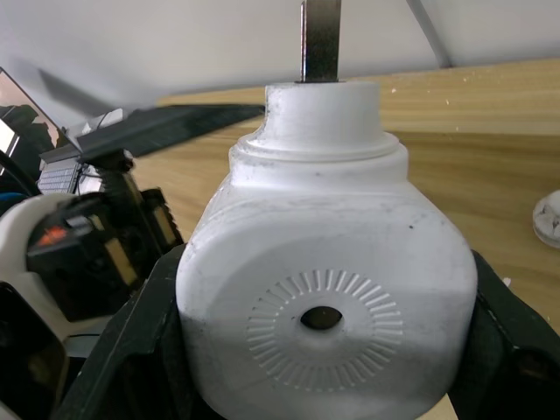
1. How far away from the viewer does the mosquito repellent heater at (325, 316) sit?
6.8 centimetres.
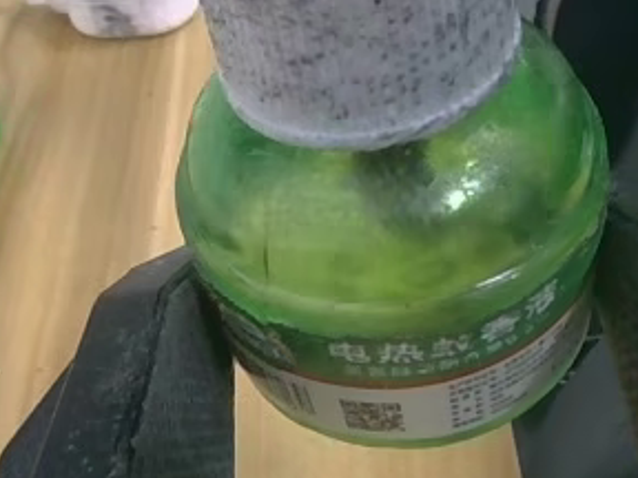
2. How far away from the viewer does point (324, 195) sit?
7.2 centimetres.
